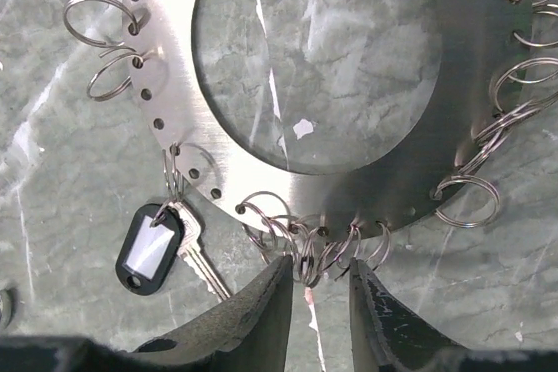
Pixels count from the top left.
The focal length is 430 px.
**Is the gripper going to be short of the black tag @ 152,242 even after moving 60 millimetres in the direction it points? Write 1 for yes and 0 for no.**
0

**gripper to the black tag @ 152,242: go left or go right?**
Left.

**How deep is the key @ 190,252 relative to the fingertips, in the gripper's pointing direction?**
2.3 centimetres.

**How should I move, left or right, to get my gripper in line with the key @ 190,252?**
Left.

